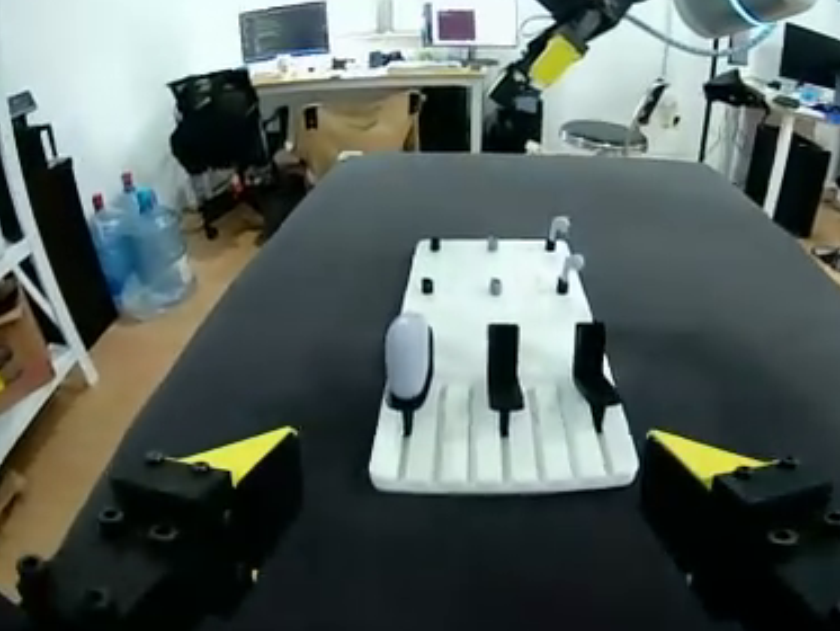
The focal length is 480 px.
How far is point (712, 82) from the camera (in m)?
2.093
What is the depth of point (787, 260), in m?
0.483
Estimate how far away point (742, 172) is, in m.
2.592
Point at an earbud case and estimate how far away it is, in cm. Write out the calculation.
Position in the image: (408, 357)
Edge pixels: (409, 312), (409, 409)
Apparent size = 409 − 312 = 97 px
Physical size ≈ 5.9 cm
Depth = focal length × physical size / apparent size = 480 × 5.9 / 97 = 29.2 cm
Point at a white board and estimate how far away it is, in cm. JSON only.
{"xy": [444, 445], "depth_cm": 26.9}
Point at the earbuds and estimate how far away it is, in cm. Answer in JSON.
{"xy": [559, 233], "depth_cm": 48.2}
